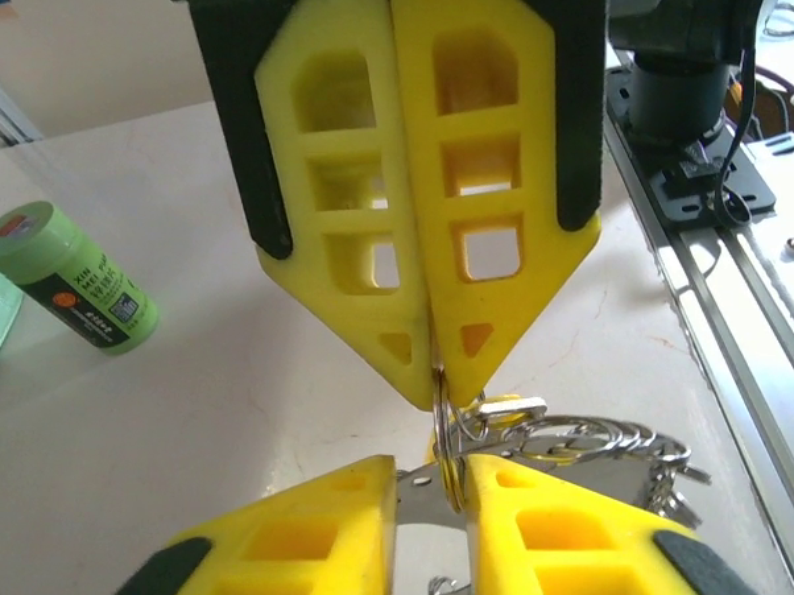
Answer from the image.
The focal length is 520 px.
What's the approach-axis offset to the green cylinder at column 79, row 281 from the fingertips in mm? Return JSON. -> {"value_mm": 227}
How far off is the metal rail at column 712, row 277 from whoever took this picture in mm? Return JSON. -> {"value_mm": 308}
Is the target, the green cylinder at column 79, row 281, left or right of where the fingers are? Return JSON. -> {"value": "left"}
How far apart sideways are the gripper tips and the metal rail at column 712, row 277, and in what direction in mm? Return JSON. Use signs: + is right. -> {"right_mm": 170}
